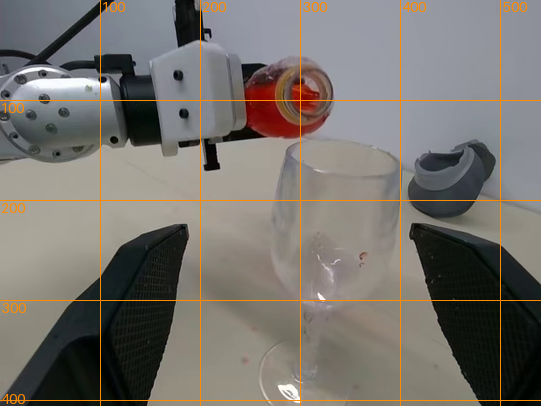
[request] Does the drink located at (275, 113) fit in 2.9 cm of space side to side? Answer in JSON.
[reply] {"value": false}
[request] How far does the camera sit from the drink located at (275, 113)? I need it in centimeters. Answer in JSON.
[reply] {"value_cm": 19.1}
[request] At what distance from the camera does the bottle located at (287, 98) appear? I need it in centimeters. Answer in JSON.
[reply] {"value_cm": 18.5}
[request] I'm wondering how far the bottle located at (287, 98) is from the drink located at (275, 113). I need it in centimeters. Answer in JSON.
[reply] {"value_cm": 1.1}
